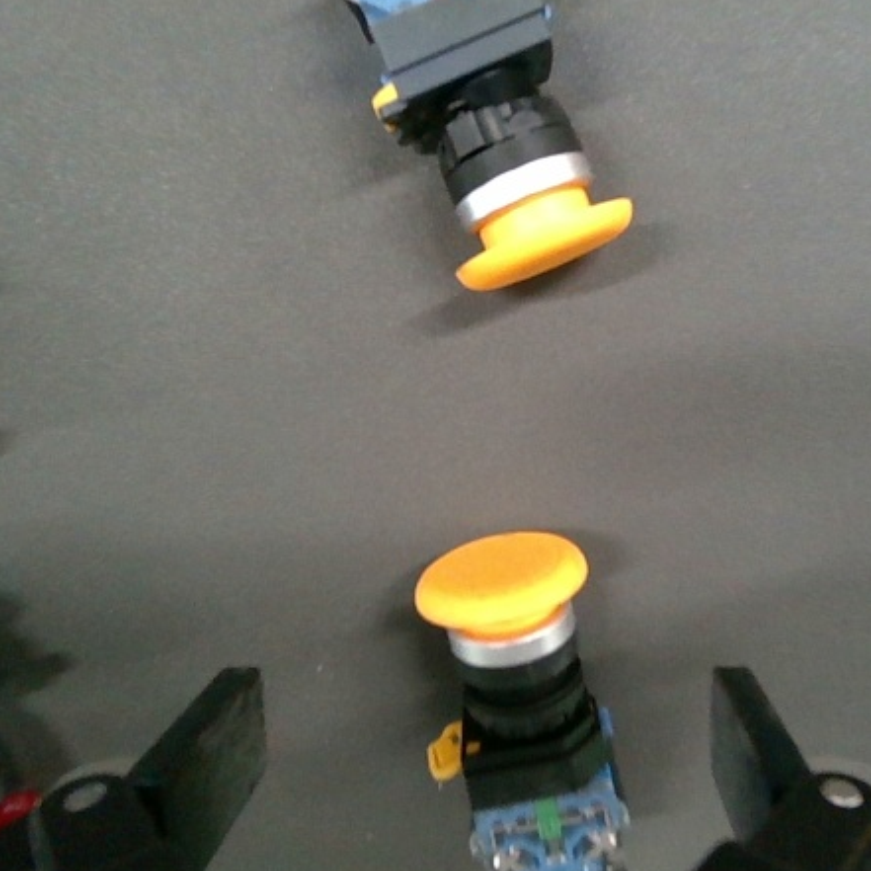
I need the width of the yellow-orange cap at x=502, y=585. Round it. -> That'd be about 0.04 metres.
